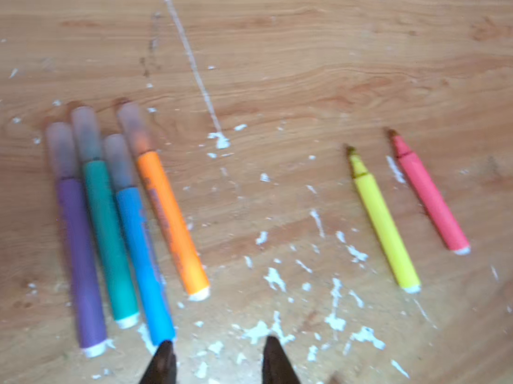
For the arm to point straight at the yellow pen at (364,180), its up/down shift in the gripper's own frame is 36 mm down.
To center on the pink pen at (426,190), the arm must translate right.
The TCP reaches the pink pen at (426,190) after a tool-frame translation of 201 mm right, 53 mm down and 190 mm forward.
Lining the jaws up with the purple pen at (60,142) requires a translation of 95 mm left and 16 mm up.
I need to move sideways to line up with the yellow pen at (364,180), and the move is 134 mm right.
